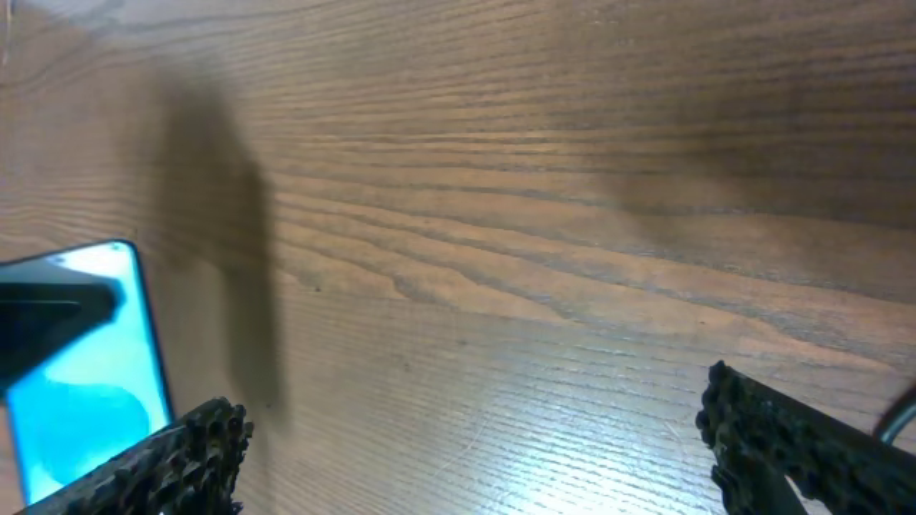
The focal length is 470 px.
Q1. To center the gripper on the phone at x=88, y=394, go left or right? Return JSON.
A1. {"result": "left"}

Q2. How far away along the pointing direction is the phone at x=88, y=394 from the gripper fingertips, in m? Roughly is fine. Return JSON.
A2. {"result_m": 0.11}

